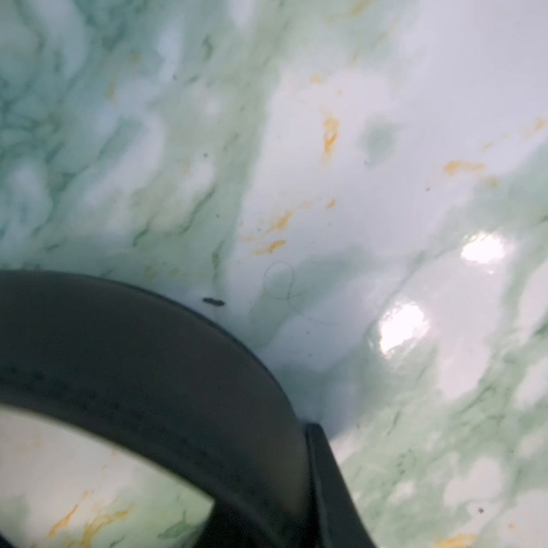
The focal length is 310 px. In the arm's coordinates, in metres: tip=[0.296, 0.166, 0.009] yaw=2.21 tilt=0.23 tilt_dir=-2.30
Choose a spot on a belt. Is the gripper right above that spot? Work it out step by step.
Belt: pixel (246, 453)
Spot straight below the gripper: (279, 439)
Offset right in the image: about -0.005 m
Offset up in the image: about 0.023 m (measured parallel to the ground, though from here the point appears below the landing spot)
Image right, in the arm's axes = (cos(yaw), sin(yaw)) = (cos(2.21), sin(2.21)) = (-0.597, 0.803)
Image up, in the arm's axes = (-sin(yaw), cos(yaw)) = (-0.803, -0.597)
Move = offset right * image right + offset up * image up = -0.005 * (-0.597, 0.803) + 0.023 * (-0.803, -0.597) = (-0.015, -0.018) m
Target = tip + move = (0.296, 0.166) + (-0.015, -0.018) = (0.281, 0.148) m
Length of the move = sqrt((-0.015)^2 + (-0.018)^2) = 0.023 m
Lined up (within 0.02 m)? 0.023 >= 0.02, so no
